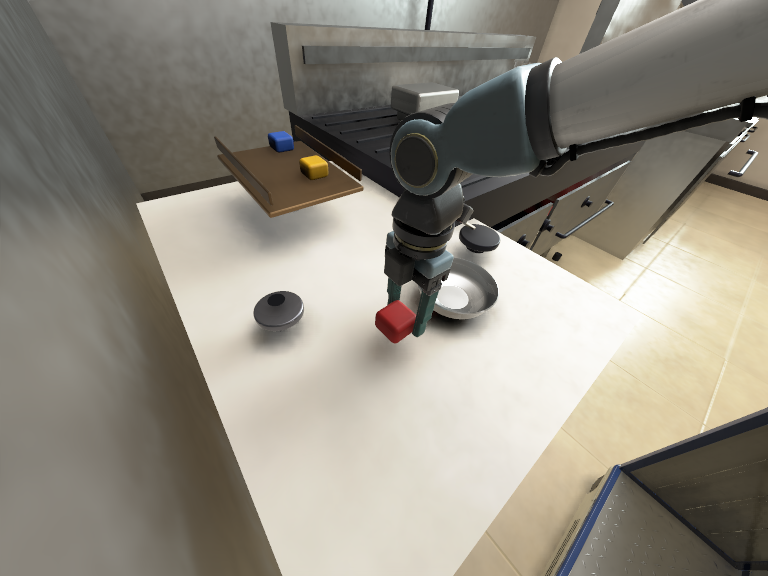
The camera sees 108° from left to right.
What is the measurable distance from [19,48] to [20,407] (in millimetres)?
1111

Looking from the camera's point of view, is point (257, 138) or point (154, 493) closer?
point (154, 493)

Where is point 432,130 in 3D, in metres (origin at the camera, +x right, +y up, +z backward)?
(0.038, 0.124, -0.220)

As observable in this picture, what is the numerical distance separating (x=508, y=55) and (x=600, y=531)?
2.213 metres

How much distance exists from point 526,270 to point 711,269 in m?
2.662

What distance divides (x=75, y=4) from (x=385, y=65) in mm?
1827

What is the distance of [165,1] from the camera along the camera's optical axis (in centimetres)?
171.5

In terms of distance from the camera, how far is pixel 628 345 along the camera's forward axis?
1565mm

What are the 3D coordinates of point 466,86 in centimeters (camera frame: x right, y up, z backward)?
(46.1, 112.7, -156.1)

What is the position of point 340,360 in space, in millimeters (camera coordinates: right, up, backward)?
(-68, -113, -435)

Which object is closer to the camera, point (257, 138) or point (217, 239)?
point (217, 239)

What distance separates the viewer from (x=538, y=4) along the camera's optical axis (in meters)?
3.617

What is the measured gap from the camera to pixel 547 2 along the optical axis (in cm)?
369.5

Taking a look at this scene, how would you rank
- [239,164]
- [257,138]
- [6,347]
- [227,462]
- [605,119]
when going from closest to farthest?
[605,119], [6,347], [239,164], [227,462], [257,138]

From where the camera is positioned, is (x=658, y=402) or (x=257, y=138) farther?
(x=257, y=138)

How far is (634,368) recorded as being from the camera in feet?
4.793

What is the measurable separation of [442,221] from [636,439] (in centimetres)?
156.8

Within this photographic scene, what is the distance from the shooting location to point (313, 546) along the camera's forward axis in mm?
284

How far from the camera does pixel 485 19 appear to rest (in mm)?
3242

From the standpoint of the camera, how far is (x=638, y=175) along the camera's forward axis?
187.7 cm

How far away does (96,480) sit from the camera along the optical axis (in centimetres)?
21.6

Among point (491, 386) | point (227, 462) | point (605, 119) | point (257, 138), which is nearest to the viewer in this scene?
point (605, 119)

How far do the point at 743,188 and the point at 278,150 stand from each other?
5171 millimetres
